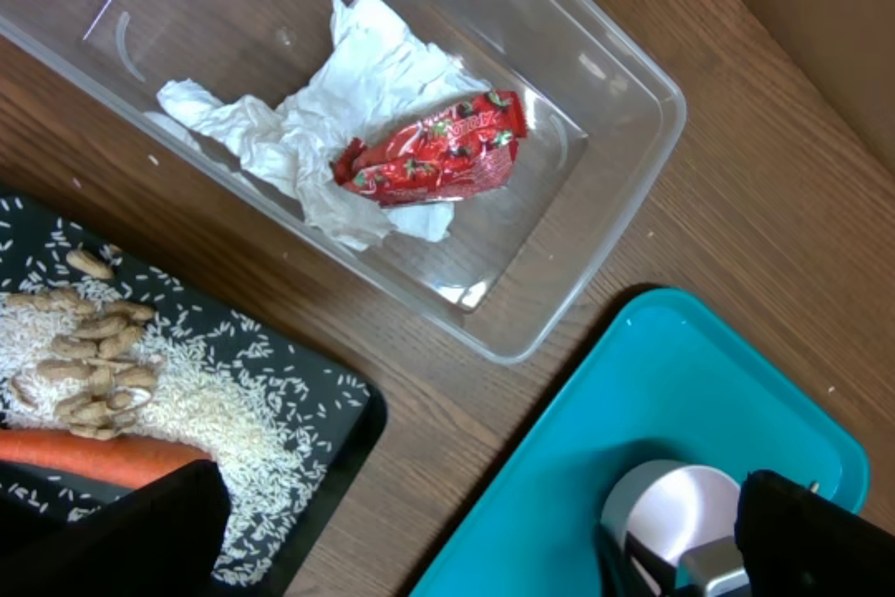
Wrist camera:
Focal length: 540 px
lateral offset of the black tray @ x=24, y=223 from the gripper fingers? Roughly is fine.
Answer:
27 cm left
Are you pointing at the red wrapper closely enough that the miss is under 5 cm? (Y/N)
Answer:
Y
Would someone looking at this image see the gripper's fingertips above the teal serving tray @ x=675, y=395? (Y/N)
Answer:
N
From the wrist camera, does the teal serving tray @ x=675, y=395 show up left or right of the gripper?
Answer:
right
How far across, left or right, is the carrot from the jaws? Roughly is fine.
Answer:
22 cm left
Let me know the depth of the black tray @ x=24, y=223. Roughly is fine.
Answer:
31 cm
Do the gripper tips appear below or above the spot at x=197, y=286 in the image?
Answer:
below
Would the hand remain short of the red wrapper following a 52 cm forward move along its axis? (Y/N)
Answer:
N
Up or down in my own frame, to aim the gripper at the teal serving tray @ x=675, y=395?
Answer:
down
